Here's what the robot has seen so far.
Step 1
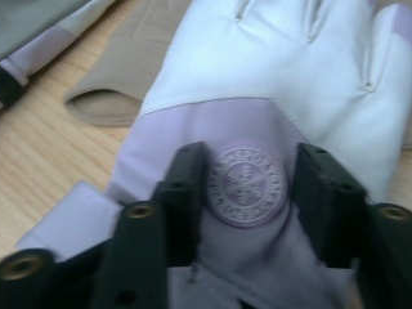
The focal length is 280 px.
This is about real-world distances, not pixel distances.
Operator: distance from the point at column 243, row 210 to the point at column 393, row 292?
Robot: 4.6 centimetres
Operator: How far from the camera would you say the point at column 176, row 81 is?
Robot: 10.2 centimetres
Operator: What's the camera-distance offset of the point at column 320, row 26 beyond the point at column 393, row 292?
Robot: 5.8 centimetres
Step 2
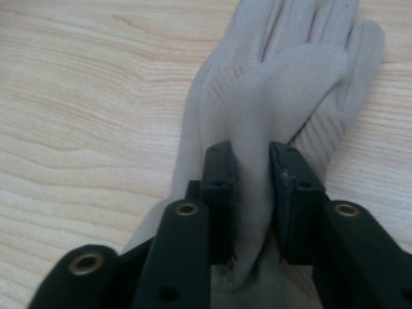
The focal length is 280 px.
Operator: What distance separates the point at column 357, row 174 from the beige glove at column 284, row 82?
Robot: 4.7 centimetres
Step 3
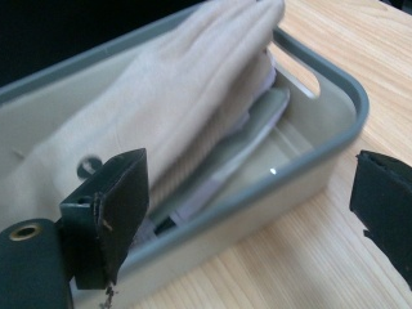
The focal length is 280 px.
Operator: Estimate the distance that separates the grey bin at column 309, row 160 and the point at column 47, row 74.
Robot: 22.8 centimetres
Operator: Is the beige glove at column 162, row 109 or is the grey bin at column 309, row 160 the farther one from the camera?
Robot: the beige glove
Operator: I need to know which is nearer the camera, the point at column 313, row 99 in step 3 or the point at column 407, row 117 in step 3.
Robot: the point at column 313, row 99 in step 3
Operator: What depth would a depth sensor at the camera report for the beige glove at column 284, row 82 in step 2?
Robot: 10.4 centimetres
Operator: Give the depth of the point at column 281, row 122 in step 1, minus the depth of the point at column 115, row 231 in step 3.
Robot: 2.1 centimetres
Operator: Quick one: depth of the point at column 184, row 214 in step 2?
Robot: 6.9 centimetres
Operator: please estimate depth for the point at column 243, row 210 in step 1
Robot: 8.8 centimetres
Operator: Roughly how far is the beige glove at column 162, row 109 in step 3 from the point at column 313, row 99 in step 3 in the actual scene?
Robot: 11.7 centimetres
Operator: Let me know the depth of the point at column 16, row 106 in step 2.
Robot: 16.7 centimetres
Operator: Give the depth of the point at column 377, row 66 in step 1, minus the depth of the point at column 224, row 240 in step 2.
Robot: 2.5 centimetres
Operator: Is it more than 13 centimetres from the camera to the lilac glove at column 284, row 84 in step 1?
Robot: no
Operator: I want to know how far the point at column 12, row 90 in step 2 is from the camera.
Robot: 17.4 centimetres
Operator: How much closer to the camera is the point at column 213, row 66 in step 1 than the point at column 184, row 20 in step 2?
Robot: 7.3 centimetres
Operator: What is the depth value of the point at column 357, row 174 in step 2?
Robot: 10.9 centimetres
